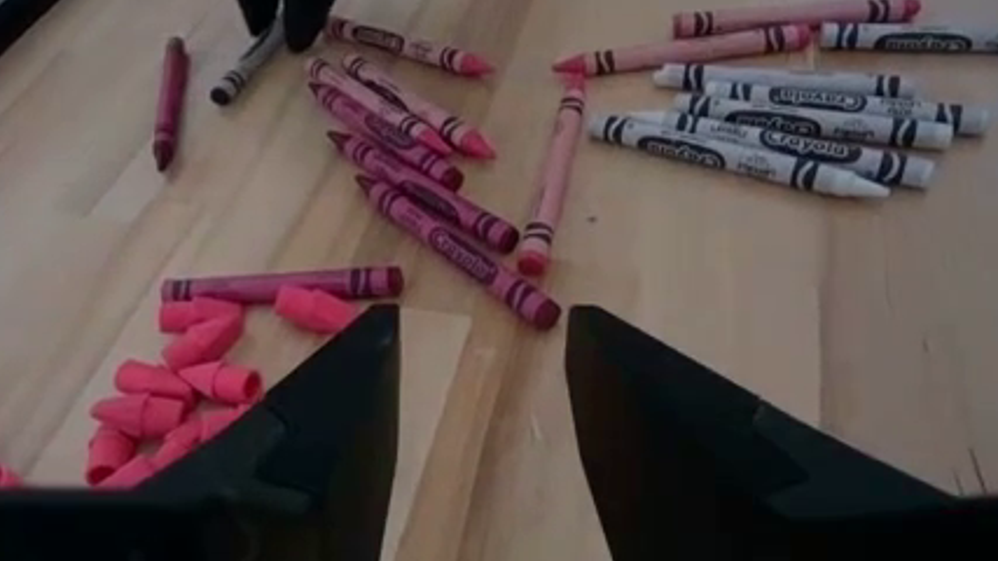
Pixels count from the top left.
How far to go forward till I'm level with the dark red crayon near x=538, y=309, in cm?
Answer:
9.4
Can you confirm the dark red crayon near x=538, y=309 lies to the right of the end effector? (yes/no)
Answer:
yes
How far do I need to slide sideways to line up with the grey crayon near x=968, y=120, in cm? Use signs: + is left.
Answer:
-15.7
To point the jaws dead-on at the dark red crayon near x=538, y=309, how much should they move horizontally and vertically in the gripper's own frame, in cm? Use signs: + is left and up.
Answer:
[-2.2, -4.3]
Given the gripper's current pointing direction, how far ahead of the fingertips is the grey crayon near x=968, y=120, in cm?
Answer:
13.0
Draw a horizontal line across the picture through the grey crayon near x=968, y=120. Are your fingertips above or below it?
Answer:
below
